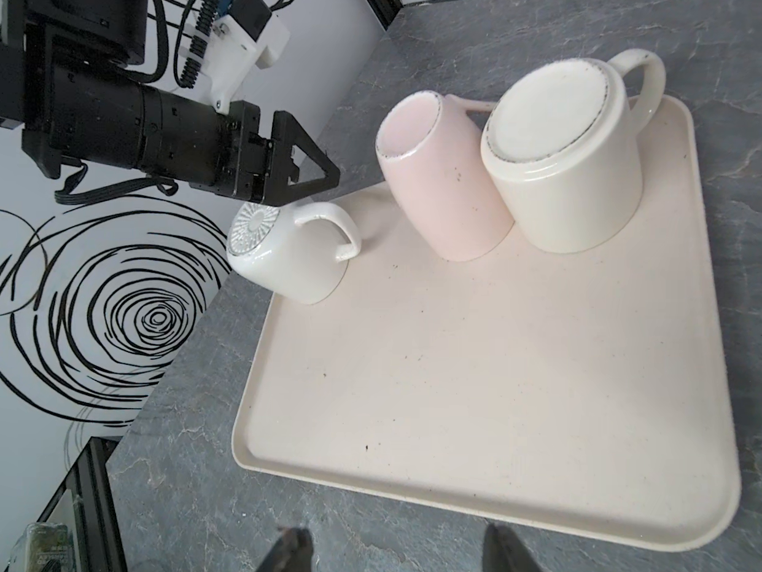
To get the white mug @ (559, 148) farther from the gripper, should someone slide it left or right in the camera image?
right
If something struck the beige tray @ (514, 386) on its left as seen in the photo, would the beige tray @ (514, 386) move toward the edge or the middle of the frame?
the edge
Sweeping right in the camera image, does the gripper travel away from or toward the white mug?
toward
